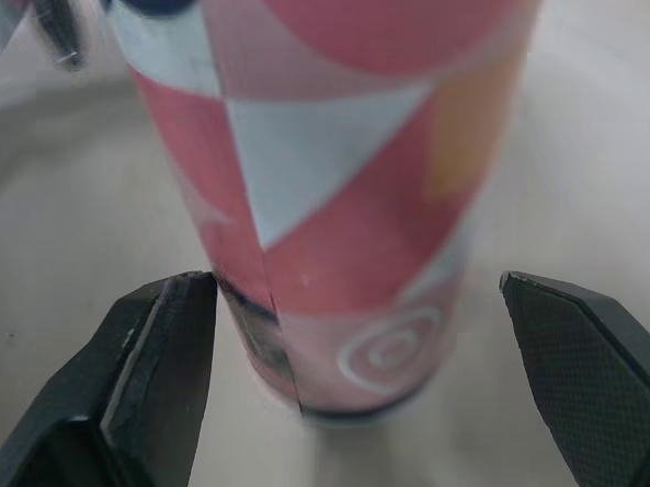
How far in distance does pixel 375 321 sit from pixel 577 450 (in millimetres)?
41

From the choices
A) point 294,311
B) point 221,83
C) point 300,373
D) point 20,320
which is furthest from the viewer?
point 20,320

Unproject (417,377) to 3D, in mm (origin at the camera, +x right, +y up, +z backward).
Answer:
(23, -34, -108)

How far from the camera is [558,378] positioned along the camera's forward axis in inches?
3.10

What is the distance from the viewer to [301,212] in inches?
2.55

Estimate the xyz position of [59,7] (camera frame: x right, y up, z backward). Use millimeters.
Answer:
(-97, 86, -154)

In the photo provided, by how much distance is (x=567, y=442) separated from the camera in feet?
0.247

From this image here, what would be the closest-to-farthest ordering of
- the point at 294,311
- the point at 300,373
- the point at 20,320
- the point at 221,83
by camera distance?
the point at 221,83
the point at 294,311
the point at 300,373
the point at 20,320

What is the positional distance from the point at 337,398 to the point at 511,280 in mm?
50

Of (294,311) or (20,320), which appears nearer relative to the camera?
(294,311)

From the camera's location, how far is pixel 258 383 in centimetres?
11.3

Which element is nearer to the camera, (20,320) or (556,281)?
(556,281)

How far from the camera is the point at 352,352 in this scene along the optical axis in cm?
9.6

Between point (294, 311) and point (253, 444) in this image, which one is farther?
point (253, 444)

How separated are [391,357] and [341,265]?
4.0cm

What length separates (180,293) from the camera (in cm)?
7.3

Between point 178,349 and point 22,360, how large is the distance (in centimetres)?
9.8

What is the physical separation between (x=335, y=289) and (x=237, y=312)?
0.031 meters

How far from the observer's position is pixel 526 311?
3.50 inches

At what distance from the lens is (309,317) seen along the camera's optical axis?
82mm

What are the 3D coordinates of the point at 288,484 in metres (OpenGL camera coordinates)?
(-0.009, -0.057, -0.101)

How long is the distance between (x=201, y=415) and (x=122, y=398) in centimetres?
2.5

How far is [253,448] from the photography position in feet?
0.343
